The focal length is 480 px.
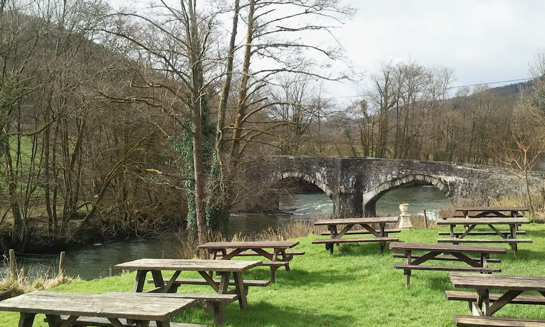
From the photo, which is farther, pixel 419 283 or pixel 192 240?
pixel 192 240

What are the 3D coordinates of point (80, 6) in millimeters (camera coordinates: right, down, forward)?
(-6280, -5177, 15962)

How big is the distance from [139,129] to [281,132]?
5.29 meters

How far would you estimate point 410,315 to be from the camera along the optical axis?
4.99 metres

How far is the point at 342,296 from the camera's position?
5843 mm

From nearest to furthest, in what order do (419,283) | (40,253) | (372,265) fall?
(419,283) < (372,265) < (40,253)

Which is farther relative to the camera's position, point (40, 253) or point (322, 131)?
point (322, 131)

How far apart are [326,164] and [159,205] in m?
9.13

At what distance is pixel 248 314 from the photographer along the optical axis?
5.08 metres

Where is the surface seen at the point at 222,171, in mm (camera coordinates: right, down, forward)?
(-1405, 230, 13463)

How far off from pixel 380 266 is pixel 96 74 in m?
8.81

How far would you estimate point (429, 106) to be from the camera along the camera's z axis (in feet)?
112

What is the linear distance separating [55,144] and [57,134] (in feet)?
1.50

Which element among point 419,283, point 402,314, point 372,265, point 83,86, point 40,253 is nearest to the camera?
point 402,314

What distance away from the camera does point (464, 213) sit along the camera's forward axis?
10.9 metres

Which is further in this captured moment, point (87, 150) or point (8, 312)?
point (87, 150)

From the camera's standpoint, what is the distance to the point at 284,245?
7.15 m

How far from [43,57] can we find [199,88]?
692 cm

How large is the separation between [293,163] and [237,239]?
48.7 ft

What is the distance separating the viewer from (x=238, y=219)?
23395 mm

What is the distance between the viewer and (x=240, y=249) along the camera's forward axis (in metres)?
7.45

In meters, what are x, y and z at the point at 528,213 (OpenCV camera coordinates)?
(6.81, 1.33, 12.48)

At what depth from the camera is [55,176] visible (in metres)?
17.6
